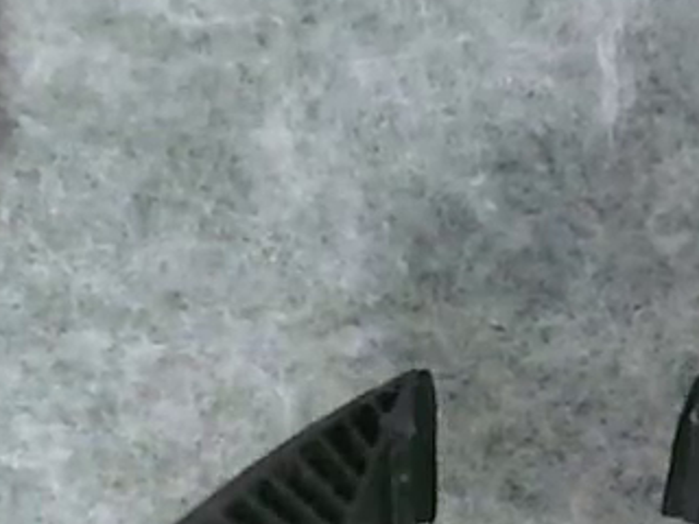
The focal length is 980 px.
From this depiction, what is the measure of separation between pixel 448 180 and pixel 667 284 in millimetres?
34

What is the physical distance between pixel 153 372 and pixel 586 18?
7.6 centimetres

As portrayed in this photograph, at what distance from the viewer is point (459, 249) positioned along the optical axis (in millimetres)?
134

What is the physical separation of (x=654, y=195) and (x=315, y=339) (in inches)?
1.99

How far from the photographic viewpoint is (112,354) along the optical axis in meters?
0.14

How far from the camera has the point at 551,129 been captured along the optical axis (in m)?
0.13

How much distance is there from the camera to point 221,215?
13.8 centimetres

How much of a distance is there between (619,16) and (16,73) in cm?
8.1

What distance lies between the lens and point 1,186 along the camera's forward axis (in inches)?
5.57

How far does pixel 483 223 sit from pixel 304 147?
2.6 centimetres

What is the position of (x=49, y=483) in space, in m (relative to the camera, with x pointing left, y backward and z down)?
(0.040, -0.144, 0.030)

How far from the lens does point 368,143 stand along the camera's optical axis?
13.4 cm

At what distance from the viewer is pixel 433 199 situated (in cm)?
13.4

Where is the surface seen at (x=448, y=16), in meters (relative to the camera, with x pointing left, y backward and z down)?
(-0.013, -0.132, -0.033)

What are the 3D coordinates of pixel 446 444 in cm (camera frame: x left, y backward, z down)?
(-1.3, -13.6, 2.5)

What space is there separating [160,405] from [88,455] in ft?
0.04

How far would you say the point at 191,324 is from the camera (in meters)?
0.14

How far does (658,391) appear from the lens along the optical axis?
0.13 meters
